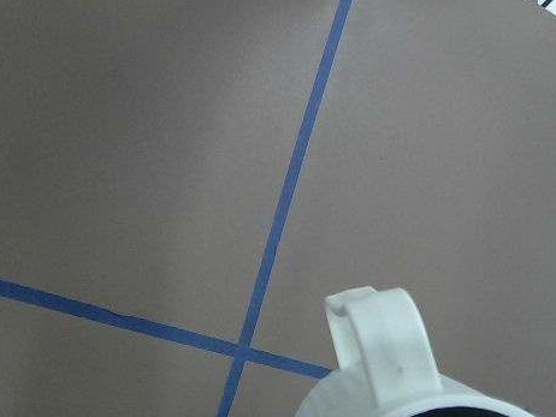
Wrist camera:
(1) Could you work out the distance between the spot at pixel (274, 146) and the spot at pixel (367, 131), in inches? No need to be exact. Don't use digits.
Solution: three inches
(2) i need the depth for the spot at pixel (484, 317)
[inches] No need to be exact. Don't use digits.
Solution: twenty inches
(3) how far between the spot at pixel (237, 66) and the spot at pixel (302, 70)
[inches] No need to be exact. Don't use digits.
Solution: two inches
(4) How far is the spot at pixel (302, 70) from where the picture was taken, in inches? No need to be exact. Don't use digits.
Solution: eighteen inches
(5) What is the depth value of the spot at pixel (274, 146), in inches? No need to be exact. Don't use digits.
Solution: seventeen inches
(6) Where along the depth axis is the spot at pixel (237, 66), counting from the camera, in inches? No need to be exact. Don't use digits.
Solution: seventeen inches
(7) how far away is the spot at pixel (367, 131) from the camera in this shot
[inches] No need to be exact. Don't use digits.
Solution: nineteen inches
